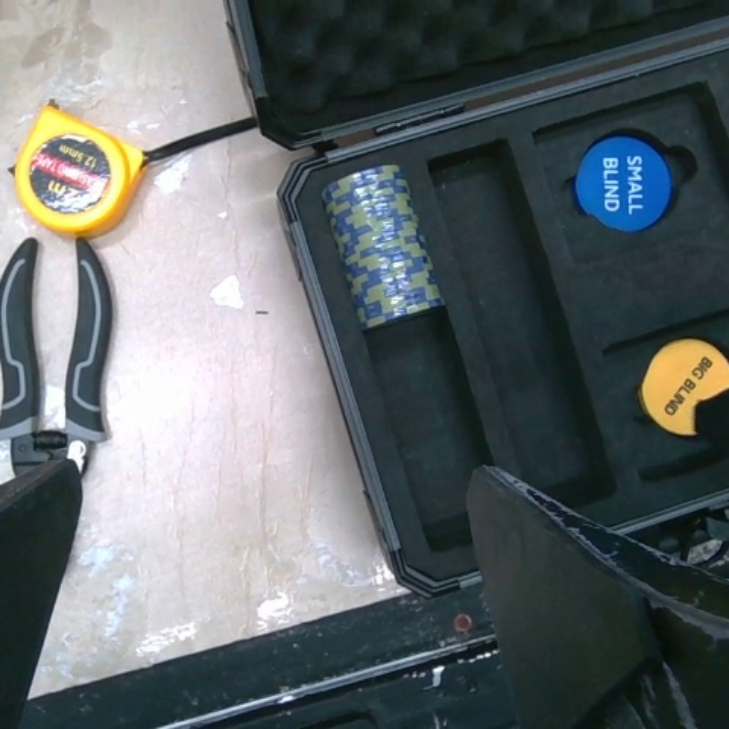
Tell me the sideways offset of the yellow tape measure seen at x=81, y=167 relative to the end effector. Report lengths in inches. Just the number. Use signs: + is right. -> -4.2
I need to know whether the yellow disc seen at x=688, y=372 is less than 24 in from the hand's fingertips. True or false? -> true
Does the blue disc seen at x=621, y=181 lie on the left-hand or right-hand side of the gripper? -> right
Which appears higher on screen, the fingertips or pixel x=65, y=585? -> the fingertips
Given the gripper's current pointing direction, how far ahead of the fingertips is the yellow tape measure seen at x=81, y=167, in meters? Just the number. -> 0.213
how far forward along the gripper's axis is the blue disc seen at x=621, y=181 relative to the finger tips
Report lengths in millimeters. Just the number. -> 205
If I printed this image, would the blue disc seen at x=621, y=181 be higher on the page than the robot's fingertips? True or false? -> true
